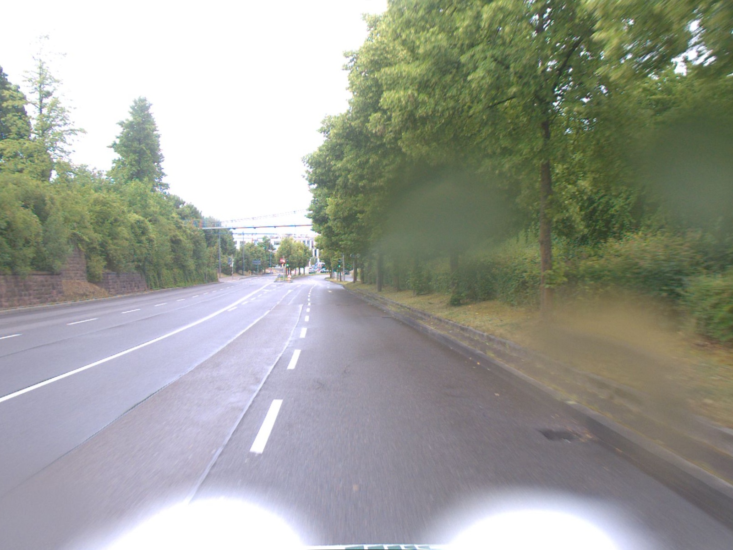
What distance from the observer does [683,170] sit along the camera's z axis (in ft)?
51.9

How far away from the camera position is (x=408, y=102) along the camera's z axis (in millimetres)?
13253

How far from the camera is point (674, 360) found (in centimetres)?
885

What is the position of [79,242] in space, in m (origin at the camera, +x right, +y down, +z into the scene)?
(-15.00, -1.61, 38.62)

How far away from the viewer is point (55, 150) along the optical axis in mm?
36029

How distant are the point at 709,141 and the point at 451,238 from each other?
315 inches

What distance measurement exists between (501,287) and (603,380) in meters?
12.2

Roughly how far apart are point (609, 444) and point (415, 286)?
27.3 m

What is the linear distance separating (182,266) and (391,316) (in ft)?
146

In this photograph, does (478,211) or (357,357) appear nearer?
(357,357)

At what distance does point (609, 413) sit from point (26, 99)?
36.2m

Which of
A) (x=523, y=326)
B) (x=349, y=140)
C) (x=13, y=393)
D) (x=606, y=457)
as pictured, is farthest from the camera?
(x=349, y=140)

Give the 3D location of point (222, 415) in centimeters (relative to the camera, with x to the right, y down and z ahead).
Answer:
(-157, 146, 805)

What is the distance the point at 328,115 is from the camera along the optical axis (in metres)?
24.8

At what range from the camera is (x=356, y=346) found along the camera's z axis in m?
15.6

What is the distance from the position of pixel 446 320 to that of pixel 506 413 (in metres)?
11.4

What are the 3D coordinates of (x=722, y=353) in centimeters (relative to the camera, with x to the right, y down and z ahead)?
(424, 89, 882)

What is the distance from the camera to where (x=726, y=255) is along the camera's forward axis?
15081 millimetres

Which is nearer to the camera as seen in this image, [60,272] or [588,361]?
[588,361]

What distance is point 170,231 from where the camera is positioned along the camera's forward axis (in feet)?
199

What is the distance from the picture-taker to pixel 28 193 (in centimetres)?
2747

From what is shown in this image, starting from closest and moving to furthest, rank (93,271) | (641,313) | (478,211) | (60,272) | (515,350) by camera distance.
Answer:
1. (641,313)
2. (515,350)
3. (478,211)
4. (60,272)
5. (93,271)

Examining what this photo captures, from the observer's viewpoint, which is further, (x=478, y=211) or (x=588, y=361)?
(x=478, y=211)
